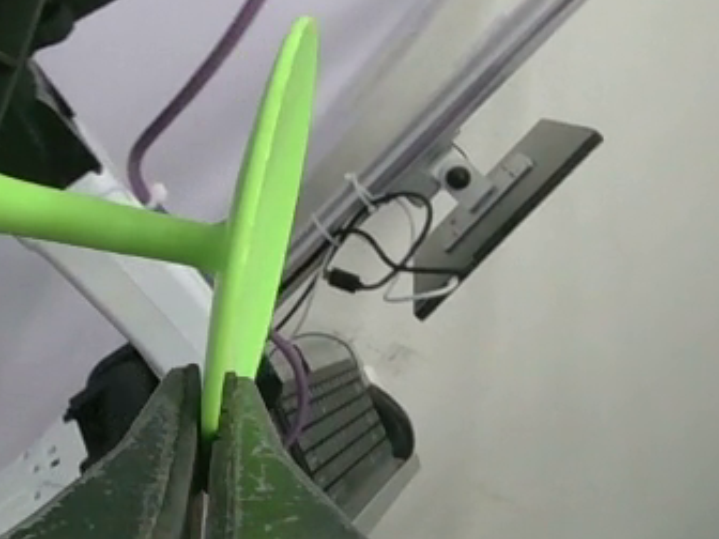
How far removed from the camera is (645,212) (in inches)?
54.57

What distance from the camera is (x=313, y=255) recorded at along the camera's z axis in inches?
34.92

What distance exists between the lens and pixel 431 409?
4.744 ft

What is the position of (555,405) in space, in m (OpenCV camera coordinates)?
(0.322, 0.228, 1.594)

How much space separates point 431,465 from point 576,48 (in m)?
0.720

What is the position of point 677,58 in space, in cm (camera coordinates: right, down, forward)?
(39.8, -26.7, 122.5)

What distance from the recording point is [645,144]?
129.6 centimetres

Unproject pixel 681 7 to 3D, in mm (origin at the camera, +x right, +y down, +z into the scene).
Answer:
(386, -318, 1173)

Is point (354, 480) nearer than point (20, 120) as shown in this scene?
No

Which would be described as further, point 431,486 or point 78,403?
point 431,486

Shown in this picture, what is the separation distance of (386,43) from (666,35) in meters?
0.446

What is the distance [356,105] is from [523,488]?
3.250 ft

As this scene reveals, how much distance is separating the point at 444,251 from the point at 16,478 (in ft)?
1.370

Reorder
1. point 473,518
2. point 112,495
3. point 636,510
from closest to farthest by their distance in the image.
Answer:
point 112,495 → point 473,518 → point 636,510

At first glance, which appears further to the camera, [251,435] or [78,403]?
[78,403]

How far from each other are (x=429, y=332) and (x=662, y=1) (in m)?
0.523

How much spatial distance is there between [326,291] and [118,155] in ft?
1.288

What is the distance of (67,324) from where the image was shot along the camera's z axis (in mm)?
863

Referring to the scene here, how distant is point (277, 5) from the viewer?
845 mm

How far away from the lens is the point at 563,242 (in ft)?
4.421

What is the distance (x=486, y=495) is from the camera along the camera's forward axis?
1663 millimetres

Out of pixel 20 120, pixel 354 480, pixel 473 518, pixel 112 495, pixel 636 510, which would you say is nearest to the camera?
pixel 112 495

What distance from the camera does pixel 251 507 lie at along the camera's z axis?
88mm
